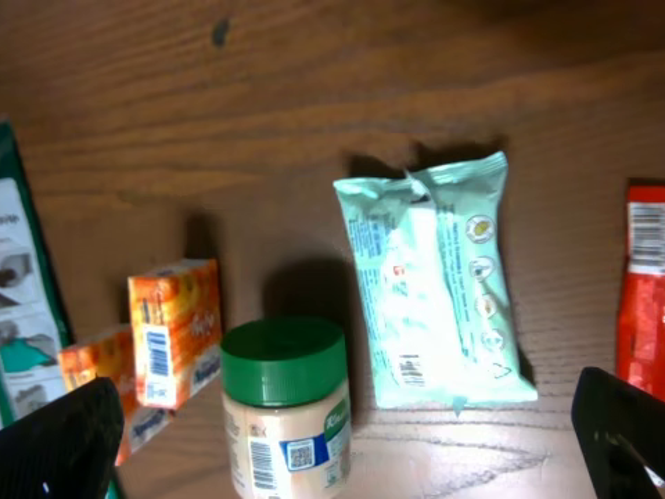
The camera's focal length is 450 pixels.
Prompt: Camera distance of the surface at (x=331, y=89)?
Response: 24.1 cm

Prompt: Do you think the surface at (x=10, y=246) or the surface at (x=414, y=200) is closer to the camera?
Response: The surface at (x=414, y=200)

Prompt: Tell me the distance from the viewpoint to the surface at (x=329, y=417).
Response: 22.0 cm

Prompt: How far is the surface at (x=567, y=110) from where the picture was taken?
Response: 21.0 cm

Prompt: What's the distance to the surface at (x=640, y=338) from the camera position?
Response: 21.1 cm

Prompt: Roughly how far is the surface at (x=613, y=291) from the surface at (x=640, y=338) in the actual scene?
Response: 2.5 cm

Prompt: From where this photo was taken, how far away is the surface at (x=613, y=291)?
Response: 21.9 cm

